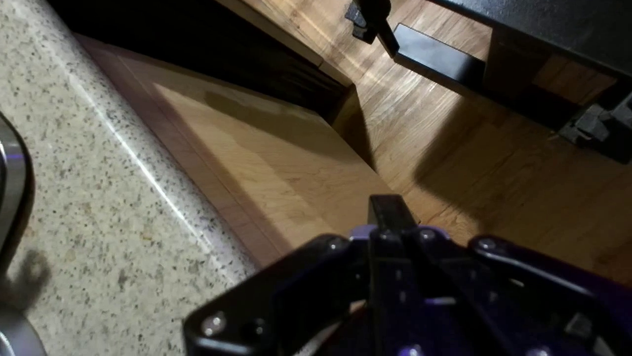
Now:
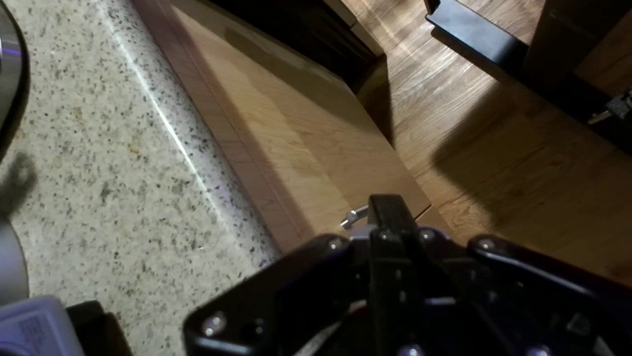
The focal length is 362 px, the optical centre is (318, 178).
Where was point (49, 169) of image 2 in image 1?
[63, 263]
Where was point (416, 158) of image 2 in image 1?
[399, 178]
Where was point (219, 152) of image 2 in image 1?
[226, 227]
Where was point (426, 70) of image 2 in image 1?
[395, 94]
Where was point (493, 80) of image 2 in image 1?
[457, 96]
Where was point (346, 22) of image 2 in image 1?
[314, 62]
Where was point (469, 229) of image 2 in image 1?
[460, 238]
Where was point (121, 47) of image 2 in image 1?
[123, 145]
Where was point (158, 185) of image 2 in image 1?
[174, 267]
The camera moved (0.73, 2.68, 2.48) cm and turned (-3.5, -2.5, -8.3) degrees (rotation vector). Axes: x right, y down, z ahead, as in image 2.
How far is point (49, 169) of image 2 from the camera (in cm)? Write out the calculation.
Same point in image 1: (63, 263)
Lens distortion: small
Without the rotation = (63, 263) rotated by (3.5, 2.5, 8.3) degrees = (81, 203)
Disparity in y = 203 - 169 = 34 px
Pixels from centre = 203 - 178 = 25 px
Depth = (focal length * move down - pixels from centre * move ahead) / disparity = (362 * 2.68 - 25 * 2.48) / 34 = (970.16 - 62) / 34 = 908.16 / 34 = 26.7 cm
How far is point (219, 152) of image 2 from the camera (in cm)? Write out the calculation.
Same point in image 1: (226, 227)
Lens distortion: small
Without the rotation = (226, 227) rotated by (3.5, 2.5, 8.3) degrees = (239, 192)
Disparity in y = 192 - 152 = 40 px
Pixels from centre = 192 - 178 = 14 px
Depth = (focal length * move down - pixels from centre * move ahead) / disparity = (362 * 2.68 - 14 * 2.48) / 40 = (970.16 - 34.72) / 40 = 935.44 / 40 = 23.4 cm
